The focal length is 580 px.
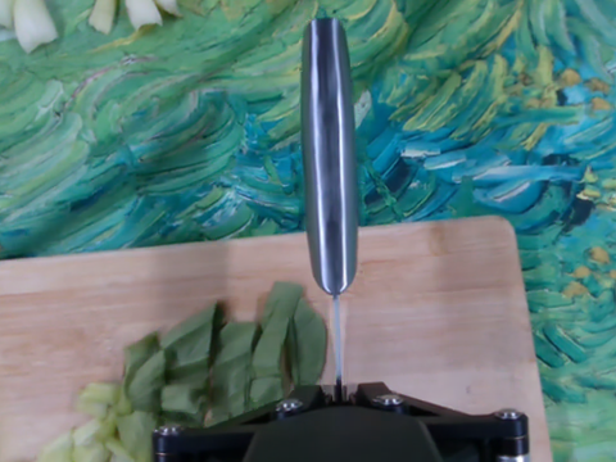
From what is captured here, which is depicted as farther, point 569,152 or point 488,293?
point 569,152

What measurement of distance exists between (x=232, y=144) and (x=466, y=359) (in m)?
0.176

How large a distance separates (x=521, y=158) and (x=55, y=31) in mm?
282

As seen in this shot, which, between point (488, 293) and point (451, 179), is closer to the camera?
point (488, 293)

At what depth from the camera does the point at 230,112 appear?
13.30 inches

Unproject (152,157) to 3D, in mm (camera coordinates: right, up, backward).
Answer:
(-87, 41, -333)

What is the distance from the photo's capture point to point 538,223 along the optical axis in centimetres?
32.9

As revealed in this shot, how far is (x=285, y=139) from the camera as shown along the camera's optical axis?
336 millimetres

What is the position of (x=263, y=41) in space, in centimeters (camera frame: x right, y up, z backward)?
(-2.6, 11.1, -34.6)

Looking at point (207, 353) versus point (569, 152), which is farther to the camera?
point (569, 152)

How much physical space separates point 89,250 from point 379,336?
16.4cm

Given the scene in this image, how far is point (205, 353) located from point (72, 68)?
0.181 m

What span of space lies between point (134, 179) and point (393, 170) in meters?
0.146

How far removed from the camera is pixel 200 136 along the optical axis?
1.100 ft

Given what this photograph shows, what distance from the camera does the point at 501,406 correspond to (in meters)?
0.294

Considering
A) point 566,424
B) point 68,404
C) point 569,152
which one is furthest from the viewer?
point 569,152

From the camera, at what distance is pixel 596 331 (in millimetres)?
317

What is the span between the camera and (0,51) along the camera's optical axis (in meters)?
0.347

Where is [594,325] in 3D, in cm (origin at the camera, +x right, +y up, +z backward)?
(16.1, -5.3, -31.7)

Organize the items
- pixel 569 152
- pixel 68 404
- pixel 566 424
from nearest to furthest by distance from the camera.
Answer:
pixel 68 404 → pixel 566 424 → pixel 569 152

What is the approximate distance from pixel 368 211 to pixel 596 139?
5.67 inches

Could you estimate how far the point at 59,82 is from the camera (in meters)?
0.341

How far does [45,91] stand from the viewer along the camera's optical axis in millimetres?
339
